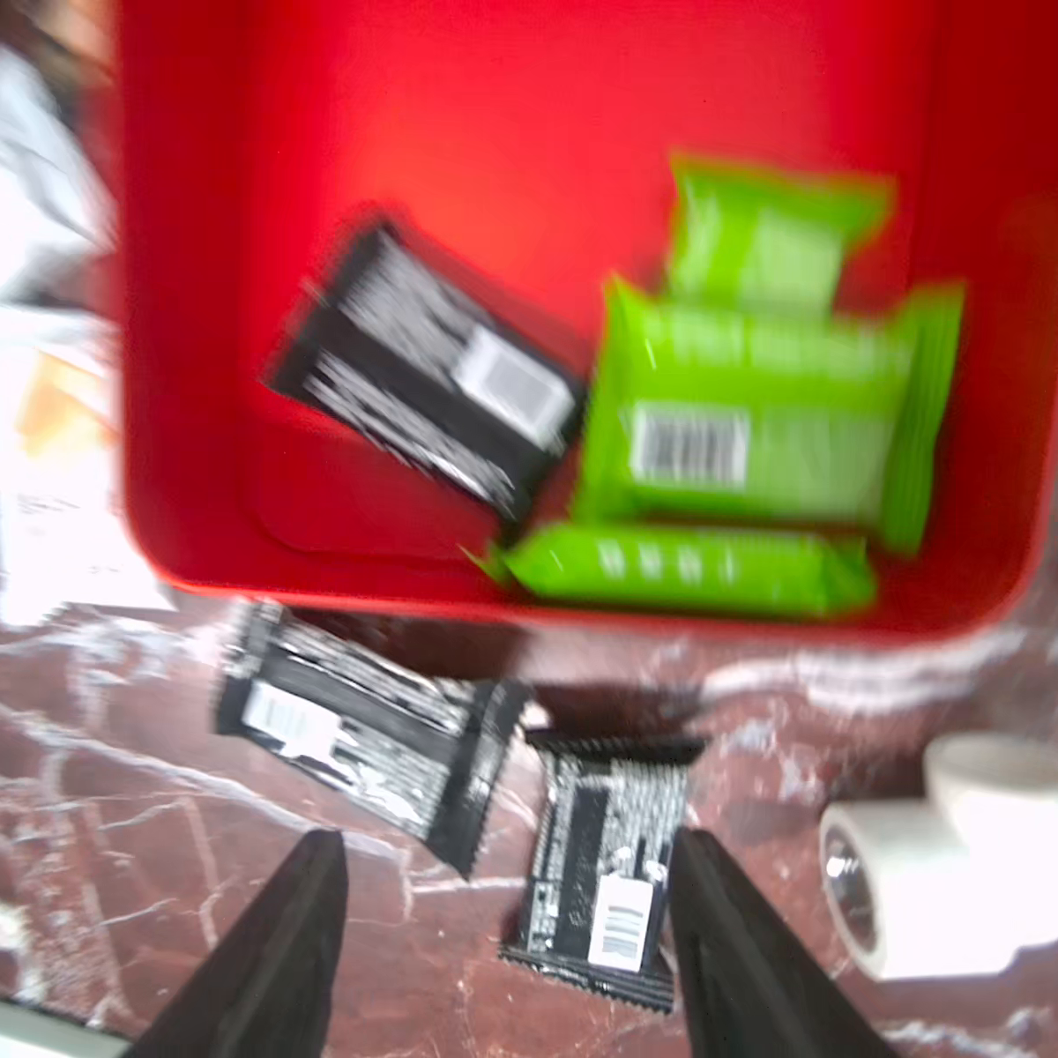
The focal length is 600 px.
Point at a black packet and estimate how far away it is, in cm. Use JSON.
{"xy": [595, 870], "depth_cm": 17.4}
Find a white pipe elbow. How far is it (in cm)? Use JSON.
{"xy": [957, 853], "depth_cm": 14.9}
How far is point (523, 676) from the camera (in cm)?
18.4
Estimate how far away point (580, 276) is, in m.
0.166
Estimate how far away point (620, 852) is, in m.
0.173
